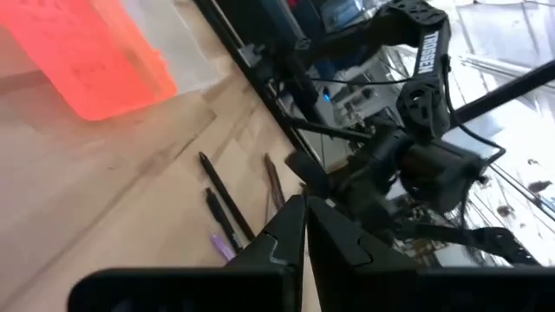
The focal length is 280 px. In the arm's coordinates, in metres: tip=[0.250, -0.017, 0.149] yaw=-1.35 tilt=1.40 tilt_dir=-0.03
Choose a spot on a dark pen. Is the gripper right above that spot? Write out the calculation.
Dark pen: pixel (212, 202)
Spot straight below the gripper: (77, 311)
Gap right in the image ≈ 0.071 m
Gap up in the image ≈ 0.141 m
Image right, in the arm's axes = (cos(yaw), sin(yaw)) = (cos(-1.35), sin(-1.35)) = (0.219, -0.976)
Image up, in the arm's axes = (-sin(yaw), cos(yaw)) = (0.976, 0.219)
Move = gap right × image right + gap up × image up = 0.071 × (0.219, -0.976) + 0.141 × (0.976, 0.219) = (0.153, -0.038) m
New position = tip + move = (0.250, -0.017) + (0.153, -0.038) = (0.403, -0.055) m
Length of the move = √(0.153² + (-0.038)²) = 0.158 m
Lined up (within 0.02 m)? 0.158 ≥ 0.02, so no
